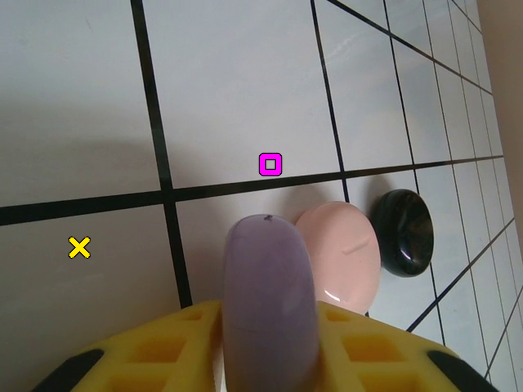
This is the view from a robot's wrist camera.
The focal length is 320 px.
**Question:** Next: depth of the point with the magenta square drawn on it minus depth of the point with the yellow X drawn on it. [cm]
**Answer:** 5.1

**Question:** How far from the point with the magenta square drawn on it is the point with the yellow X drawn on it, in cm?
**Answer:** 7.4

